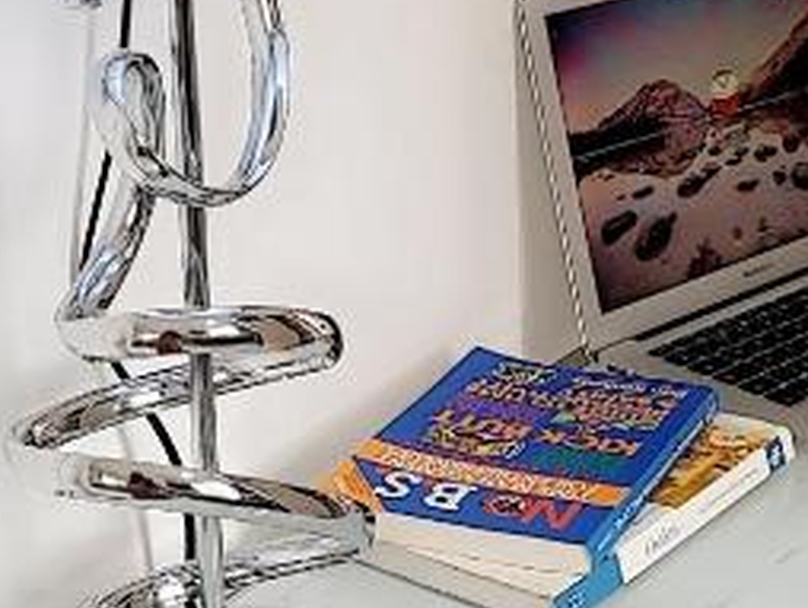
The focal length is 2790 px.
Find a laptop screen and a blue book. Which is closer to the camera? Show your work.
Laptop screen: pixel (717, 119), depth ~ 168.2 cm
Blue book: pixel (526, 459), depth ~ 140.4 cm
Compare the depths: 140.4 < 168.2
Closer: blue book
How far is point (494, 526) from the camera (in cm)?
135.2
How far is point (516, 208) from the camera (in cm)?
160.6
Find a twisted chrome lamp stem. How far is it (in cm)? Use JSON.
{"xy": [192, 354], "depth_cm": 115.1}
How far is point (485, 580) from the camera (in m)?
1.344
